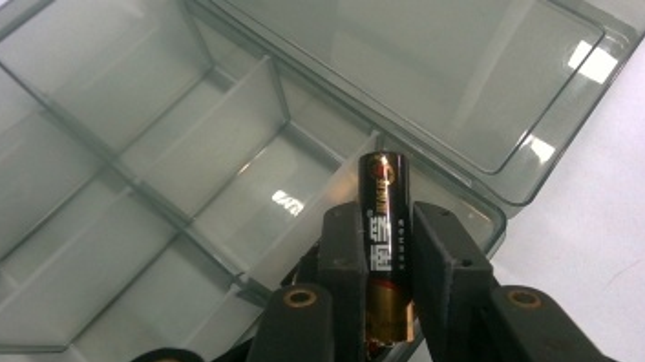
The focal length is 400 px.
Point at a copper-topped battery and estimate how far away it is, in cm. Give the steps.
Location: (382, 165)
Opposite edges: (382, 152), (389, 344)
Size in pixels = sqrt((389 - 382)**2 + (344 - 152)**2) = 192 px
Real size ~ 4.5 cm
Distance = focal length * real size / size in pixels = 400 * 4.5 / 192 = 9.4 cm
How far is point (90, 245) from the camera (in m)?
0.126
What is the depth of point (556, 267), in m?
0.153
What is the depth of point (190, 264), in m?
0.158
